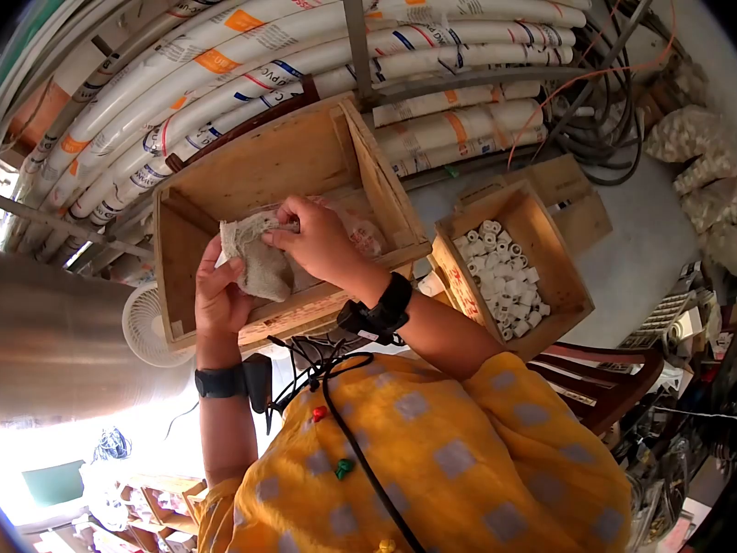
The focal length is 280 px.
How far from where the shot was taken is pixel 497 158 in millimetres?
1225

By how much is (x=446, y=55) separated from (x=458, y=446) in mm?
862

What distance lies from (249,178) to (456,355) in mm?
487

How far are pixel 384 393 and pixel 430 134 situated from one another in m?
1.102

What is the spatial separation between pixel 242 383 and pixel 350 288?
7.33 inches

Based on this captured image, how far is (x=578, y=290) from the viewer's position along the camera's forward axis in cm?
61.6

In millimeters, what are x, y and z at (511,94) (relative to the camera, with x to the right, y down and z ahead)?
(580, -732, 865)

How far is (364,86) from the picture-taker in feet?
2.008

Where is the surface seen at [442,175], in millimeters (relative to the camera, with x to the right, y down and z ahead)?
(375, -510, 1343)

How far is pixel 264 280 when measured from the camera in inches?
12.08

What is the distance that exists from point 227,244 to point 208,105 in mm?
515

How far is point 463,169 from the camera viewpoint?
129.7 cm

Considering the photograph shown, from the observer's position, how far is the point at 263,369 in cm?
32.2

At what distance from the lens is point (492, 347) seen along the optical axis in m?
0.310

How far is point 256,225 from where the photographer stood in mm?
303

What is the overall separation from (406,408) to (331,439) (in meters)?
0.079

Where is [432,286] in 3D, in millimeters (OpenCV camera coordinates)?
(192, 31, 841)

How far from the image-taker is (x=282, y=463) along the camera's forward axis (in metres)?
0.214
